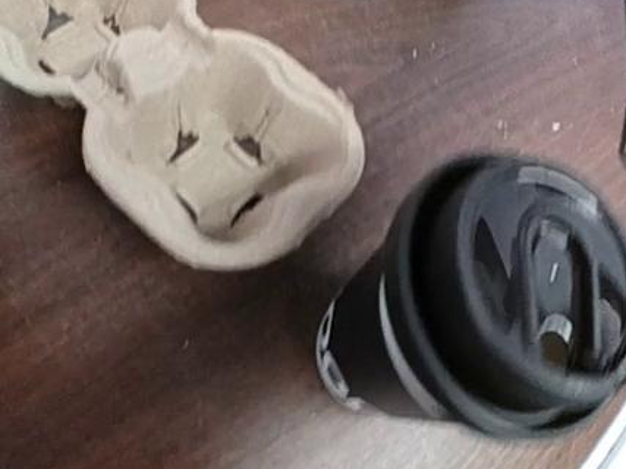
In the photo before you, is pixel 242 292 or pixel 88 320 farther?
pixel 242 292

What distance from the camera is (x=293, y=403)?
0.686 feet

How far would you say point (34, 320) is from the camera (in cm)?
18.8

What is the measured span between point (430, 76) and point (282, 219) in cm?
18.1

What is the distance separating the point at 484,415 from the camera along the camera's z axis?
0.372 ft

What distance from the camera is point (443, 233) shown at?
0.121 m

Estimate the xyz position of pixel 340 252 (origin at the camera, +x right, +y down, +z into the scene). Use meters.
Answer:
(0.014, 0.009, 0.244)

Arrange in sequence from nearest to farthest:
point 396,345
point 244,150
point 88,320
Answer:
point 396,345
point 88,320
point 244,150

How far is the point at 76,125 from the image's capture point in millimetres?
226

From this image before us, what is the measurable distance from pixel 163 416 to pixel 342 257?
114 mm

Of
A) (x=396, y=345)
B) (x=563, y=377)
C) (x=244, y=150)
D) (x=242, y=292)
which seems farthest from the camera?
(x=244, y=150)

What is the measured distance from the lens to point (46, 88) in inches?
7.17

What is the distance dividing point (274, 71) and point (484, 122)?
0.532 feet

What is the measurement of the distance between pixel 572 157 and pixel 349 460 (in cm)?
27.6

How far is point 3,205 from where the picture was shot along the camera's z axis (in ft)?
0.658

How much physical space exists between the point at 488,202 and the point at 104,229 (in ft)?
0.545

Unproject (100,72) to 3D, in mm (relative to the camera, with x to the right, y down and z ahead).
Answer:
(-95, -74, 201)

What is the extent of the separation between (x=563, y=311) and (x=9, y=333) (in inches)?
8.21

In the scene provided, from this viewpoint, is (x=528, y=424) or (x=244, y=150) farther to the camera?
(x=244, y=150)

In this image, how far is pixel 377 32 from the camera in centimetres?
31.4

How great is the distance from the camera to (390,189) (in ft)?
0.880

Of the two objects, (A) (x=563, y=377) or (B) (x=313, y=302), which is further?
(B) (x=313, y=302)

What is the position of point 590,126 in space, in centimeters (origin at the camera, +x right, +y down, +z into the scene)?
(22.8, -9.5, 36.1)
